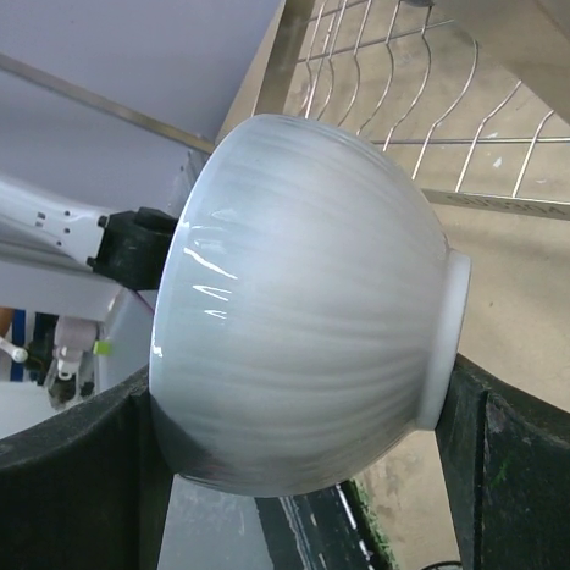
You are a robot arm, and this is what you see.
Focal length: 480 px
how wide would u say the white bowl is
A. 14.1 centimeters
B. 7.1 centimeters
B. 7.1 centimeters

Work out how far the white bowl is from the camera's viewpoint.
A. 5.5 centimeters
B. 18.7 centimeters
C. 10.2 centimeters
C. 10.2 centimeters

